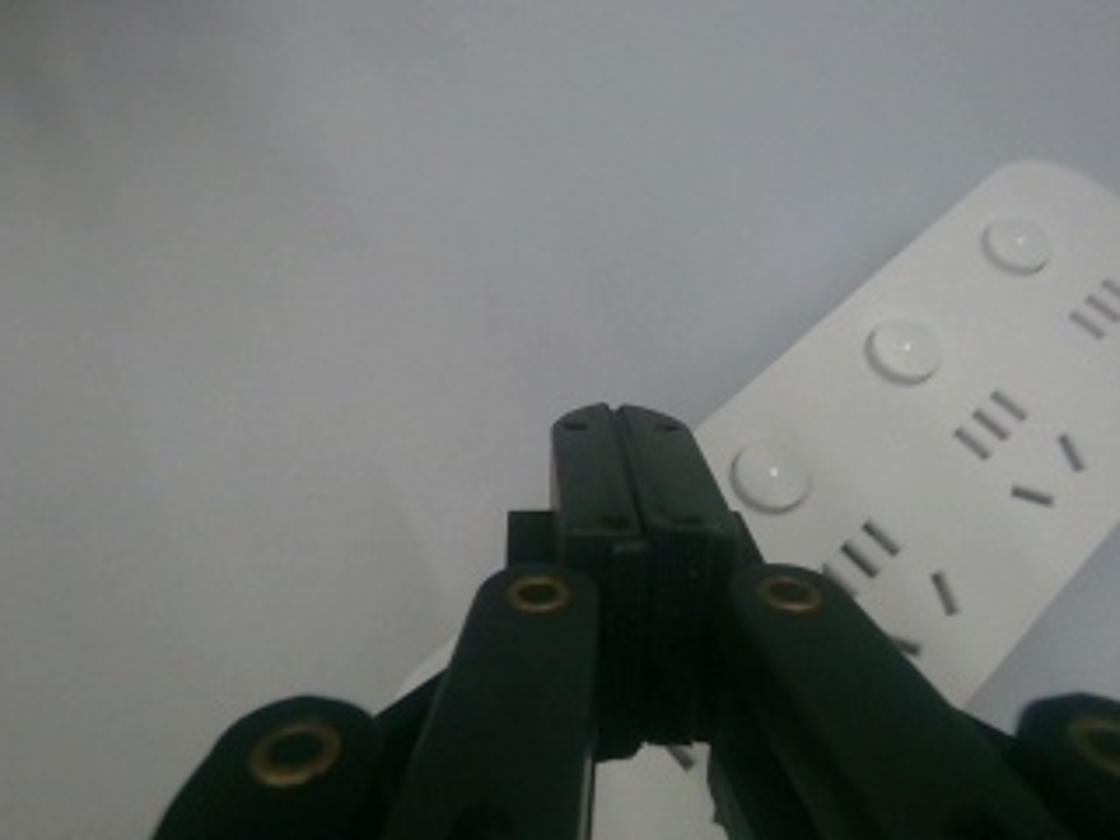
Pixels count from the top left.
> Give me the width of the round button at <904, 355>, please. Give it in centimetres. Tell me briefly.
The round button at <904, 355> has a width of 1.4 centimetres.
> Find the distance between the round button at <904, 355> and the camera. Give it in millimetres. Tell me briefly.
From the viewpoint of this photo, the round button at <904, 355> is 157 millimetres away.
